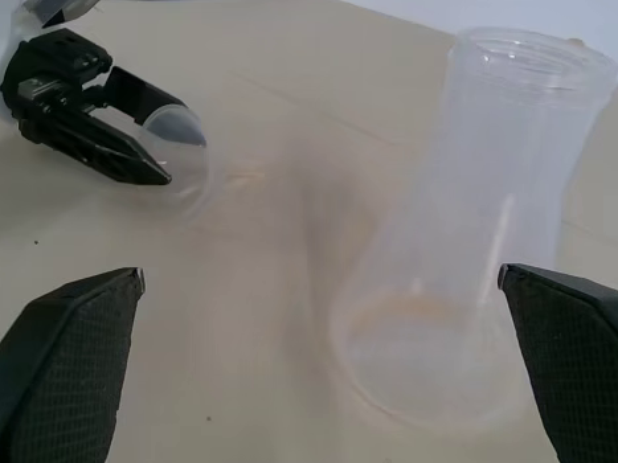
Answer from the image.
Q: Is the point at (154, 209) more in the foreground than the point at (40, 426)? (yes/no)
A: no
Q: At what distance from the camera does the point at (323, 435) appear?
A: around 7.3 inches
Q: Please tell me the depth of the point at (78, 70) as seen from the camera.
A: around 11.0 inches
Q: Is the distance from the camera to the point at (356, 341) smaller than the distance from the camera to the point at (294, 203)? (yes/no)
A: yes
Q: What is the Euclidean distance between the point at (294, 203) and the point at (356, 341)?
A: around 4.4 inches
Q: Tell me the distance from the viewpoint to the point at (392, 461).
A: around 7.0 inches
